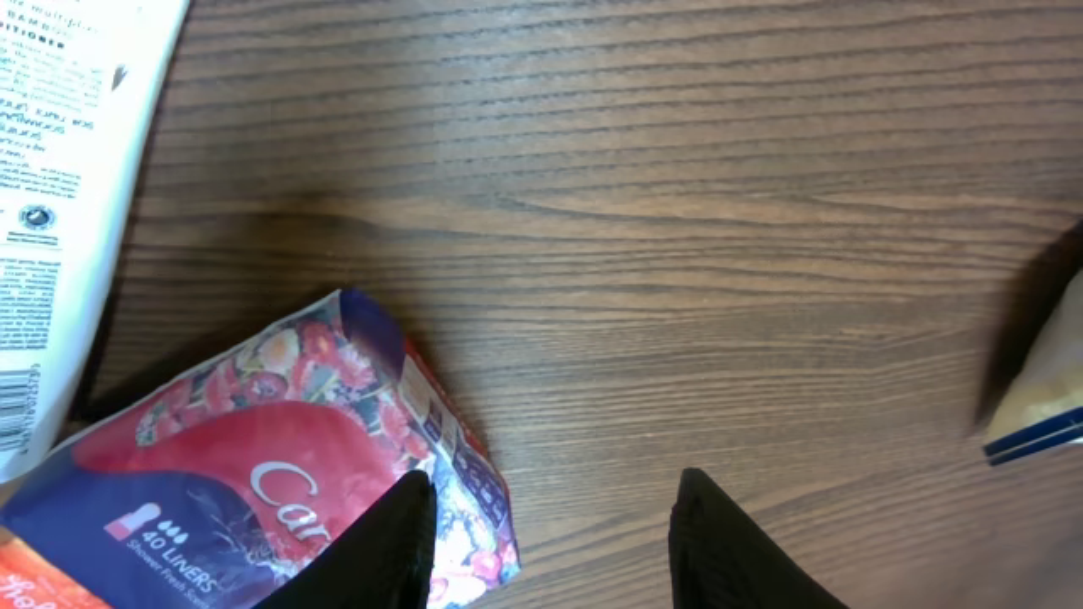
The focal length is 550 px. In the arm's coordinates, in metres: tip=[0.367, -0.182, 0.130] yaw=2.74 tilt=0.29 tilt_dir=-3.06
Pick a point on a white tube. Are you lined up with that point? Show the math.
White tube: pixel (85, 48)
Where the gripper would land: (455, 283)
Gap right in the picture ~ -0.099 m
Gap up in the picture ~ 0.080 m
Picture right, in the arm's axes = (cos(yaw), sin(yaw)) = (cos(2.74), sin(2.74)) = (-0.920, 0.391)
Picture up, in the arm's axes = (-sin(yaw), cos(yaw)) = (-0.391, -0.920)
Move = gap right * picture right + gap up * picture up = -0.099 * (-0.920, 0.391) + 0.080 * (-0.391, -0.920) = (0.060, -0.112) m
Target = tip + move = (0.367, -0.182) + (0.060, -0.112) = (0.427, -0.294) m
Length of the move = sqrt(0.060**2 + (-0.112)**2) = 0.127 m
Lined up (within 0.02 m)? 0.127 >= 0.02, so no
